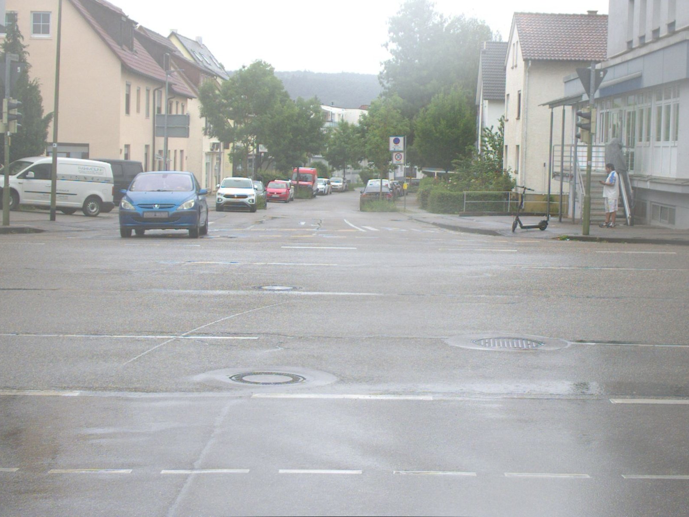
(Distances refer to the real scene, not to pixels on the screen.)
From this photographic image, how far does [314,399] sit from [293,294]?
25.5 ft

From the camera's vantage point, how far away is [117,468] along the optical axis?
930cm

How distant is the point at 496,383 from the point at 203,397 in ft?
8.94

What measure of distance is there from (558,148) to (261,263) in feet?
169

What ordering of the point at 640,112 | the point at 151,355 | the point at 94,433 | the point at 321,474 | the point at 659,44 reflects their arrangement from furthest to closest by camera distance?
the point at 640,112 → the point at 659,44 → the point at 151,355 → the point at 94,433 → the point at 321,474

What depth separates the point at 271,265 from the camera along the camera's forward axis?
24.3 metres

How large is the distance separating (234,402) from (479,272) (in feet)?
38.8

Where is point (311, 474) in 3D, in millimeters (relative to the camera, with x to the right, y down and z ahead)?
(-200, 1313, 9017)

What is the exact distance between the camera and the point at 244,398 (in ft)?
40.3

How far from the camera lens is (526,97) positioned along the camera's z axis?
7897 centimetres

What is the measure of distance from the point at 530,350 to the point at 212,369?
139 inches

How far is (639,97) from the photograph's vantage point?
1892 inches

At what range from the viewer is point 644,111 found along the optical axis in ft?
153

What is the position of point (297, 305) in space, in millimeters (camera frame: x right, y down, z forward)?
(-598, 600, 18892)

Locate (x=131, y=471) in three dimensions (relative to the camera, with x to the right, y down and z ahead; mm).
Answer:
(-1313, 1310, 9116)

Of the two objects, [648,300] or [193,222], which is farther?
[193,222]

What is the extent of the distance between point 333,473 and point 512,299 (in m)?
11.2

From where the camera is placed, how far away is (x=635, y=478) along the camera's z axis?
9155 millimetres

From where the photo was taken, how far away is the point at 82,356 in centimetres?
1459

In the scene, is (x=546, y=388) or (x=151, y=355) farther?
(x=151, y=355)

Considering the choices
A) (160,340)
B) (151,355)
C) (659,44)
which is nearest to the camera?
(151,355)

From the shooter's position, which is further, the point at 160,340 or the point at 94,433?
the point at 160,340

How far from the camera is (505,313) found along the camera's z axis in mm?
18294
